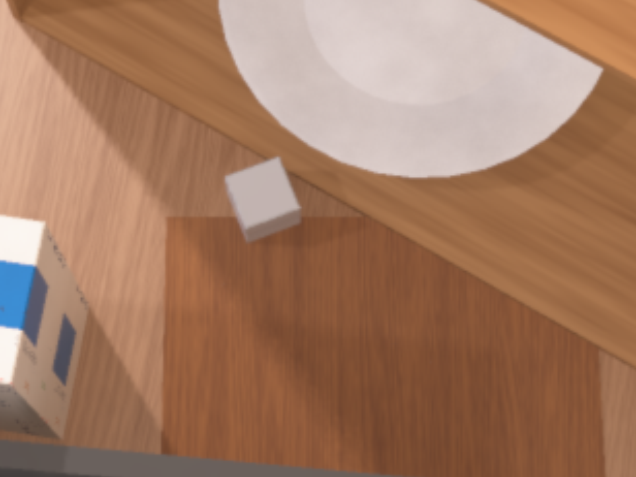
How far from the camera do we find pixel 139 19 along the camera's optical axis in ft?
2.90

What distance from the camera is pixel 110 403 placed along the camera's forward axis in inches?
32.91

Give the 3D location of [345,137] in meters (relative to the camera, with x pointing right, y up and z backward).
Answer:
(0.014, 0.051, -0.850)

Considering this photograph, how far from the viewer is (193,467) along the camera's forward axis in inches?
27.86

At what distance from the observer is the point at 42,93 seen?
877 mm

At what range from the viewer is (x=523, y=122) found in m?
0.85

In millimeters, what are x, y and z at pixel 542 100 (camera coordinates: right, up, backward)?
(115, 71, -858)

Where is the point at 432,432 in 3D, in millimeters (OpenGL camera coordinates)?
(56, -96, -833)

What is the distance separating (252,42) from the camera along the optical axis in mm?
862

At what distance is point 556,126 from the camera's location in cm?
84.8

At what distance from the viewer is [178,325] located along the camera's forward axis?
0.85 m

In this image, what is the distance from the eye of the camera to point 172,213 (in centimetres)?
86.1
